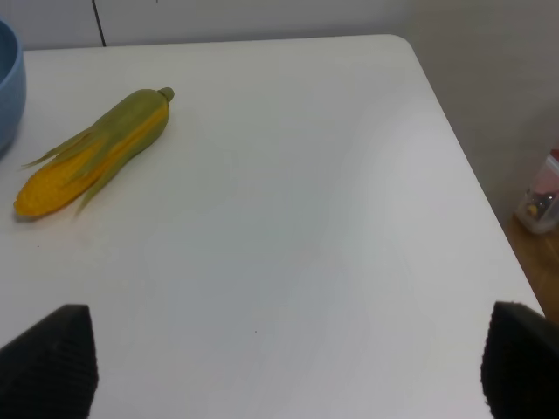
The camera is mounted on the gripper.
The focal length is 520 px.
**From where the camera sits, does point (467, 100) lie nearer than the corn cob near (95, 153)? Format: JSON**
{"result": false}

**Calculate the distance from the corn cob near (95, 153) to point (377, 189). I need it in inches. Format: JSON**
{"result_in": 10.6}

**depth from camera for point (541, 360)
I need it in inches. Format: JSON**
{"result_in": 3.9}

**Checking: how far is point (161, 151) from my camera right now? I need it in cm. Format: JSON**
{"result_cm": 54.9}

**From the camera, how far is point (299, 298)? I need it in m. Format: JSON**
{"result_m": 0.435}

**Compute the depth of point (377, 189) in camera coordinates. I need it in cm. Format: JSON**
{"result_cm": 51.8}

